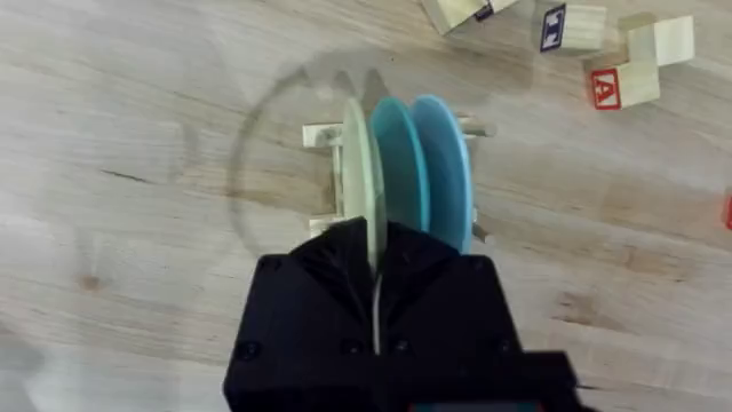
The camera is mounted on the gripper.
Is it the case that point [698, 287] is closer to the camera than point [207, 307]? Return a boolean.

False

Please determine how far apart point [626, 325] and point [435, 68] are.

Around 28.1 centimeters.

Which one is farther, camera-wise: point [626, 325] or point [435, 68]?

Point [626, 325].

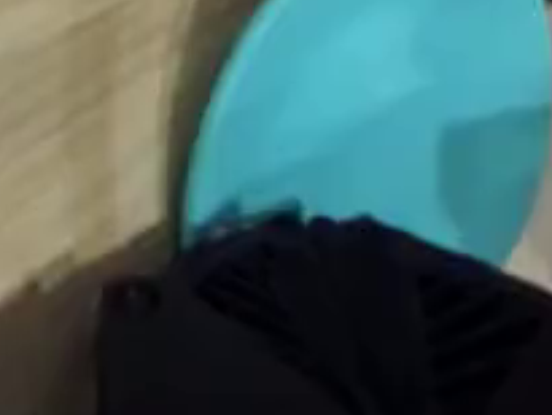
Is it the case that point [144, 413] is closer to the camera than point [351, 357]? Return a boolean.

True

Please determine how far apart point [426, 76] and point [351, 357] are.

Around 7.7 centimeters.

Which one is farther, camera-wise: point [95, 268] or point [308, 111]?

Point [308, 111].

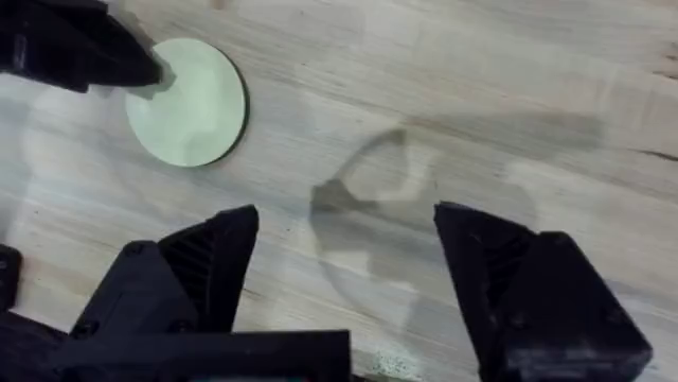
Please determine how far apart point [604, 36] and point [168, 121] are.

Around 38.1 centimeters.

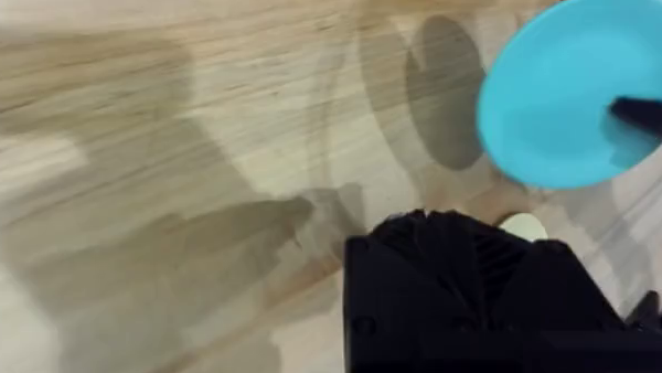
Please determine how far apart point [614, 337] and point [142, 313] are.

Around 19.0 centimeters.

